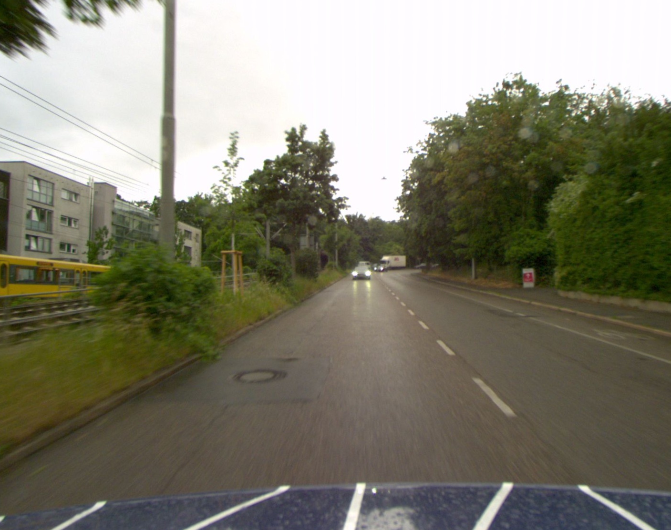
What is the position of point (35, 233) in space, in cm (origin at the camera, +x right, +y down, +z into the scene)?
(-2732, -286, 4152)

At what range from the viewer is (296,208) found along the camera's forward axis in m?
21.3

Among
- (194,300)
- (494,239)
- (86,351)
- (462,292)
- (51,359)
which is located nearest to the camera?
(51,359)

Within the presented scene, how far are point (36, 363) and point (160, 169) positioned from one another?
440cm

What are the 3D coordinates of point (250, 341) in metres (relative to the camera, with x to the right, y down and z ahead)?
(-1.93, 1.75, 10.13)

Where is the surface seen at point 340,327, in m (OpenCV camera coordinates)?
(0.15, 1.68, 11.77)

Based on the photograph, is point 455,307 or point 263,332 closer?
point 263,332

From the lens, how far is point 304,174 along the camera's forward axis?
22.2 m

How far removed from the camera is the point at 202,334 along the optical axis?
8.56 metres

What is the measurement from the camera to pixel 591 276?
50.0 ft

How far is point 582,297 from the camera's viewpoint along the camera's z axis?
638 inches

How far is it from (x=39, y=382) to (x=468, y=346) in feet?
22.7

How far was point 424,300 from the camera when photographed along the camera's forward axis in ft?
62.9

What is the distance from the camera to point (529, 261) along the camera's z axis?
78.9 ft

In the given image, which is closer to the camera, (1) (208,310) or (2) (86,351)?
(2) (86,351)

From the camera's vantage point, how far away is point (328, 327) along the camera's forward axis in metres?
11.8

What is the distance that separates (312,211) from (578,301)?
41.0 ft

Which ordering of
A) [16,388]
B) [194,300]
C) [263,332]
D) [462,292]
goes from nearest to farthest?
[16,388], [194,300], [263,332], [462,292]

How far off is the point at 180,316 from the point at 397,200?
145 feet

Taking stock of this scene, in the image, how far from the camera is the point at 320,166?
919 inches

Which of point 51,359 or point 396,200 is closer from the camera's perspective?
point 51,359

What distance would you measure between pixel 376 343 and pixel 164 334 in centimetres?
416

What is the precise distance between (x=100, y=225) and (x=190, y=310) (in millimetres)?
49868
